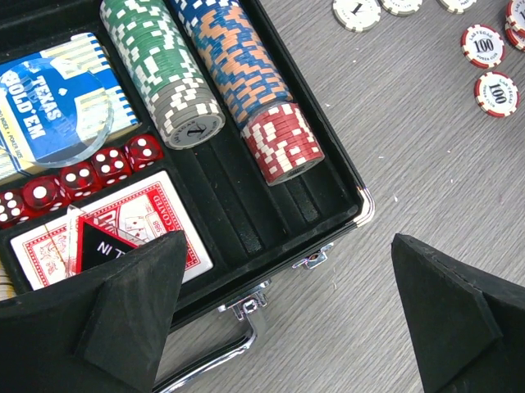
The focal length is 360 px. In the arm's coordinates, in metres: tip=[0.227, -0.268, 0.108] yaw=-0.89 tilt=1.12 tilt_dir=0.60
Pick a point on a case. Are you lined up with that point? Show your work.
Case: pixel (269, 227)
Going straight down, the gripper lands at: (273, 251)
Offset right in the image ~ 0.000 m
Offset up in the image ~ 0.018 m
Image right, in the arm's axes = (cos(yaw), sin(yaw)) = (cos(-0.89), sin(-0.89)) = (0.629, -0.777)
Image up, in the arm's axes = (-sin(yaw), cos(yaw)) = (0.777, 0.629)
Move = offset right * image right + offset up * image up = 0.000 * (0.629, -0.777) + 0.018 * (0.777, 0.629) = (0.014, 0.011) m
Target = tip + move = (0.227, -0.268) + (0.014, 0.011) = (0.241, -0.257) m
Distance to move = sqrt(0.014**2 + 0.011**2) = 0.018 m
Lined up (within 0.02 m)? 0.018 < 0.02, so yes
